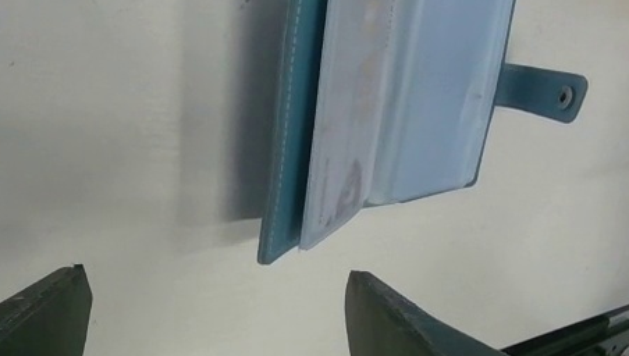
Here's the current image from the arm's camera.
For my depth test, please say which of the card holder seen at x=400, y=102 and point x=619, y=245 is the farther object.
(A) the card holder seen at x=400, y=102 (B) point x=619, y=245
(B) point x=619, y=245
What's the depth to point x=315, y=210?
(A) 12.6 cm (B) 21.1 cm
(B) 21.1 cm
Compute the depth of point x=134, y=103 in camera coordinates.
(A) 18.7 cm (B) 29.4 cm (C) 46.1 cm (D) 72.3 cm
(A) 18.7 cm
